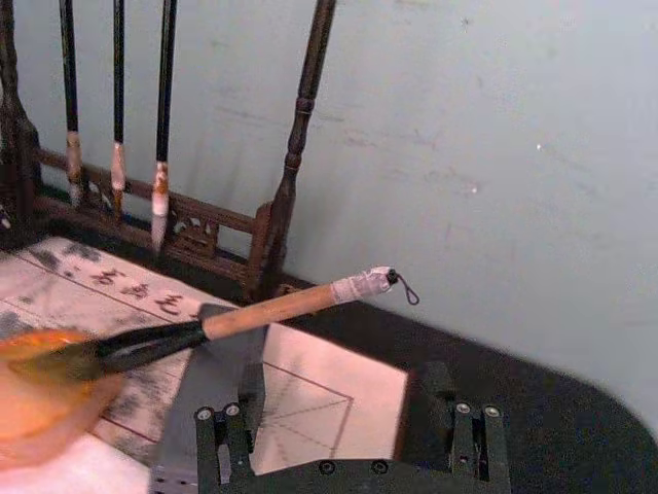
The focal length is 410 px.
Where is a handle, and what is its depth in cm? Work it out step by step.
Location: (373, 282)
Endpoints: (204, 329), (391, 277)
Apparent size = √((391 - 204)² + (329 - 277)²) = 194 px
Actual size ≈ 11.3 cm
Depth = focal length · actual size / apparent size = 410 · 11.3 / 194 = 23.9 cm
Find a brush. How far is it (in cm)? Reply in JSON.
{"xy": [95, 359], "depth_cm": 26.1}
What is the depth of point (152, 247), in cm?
34.7
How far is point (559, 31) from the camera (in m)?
0.31
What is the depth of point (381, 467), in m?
0.10
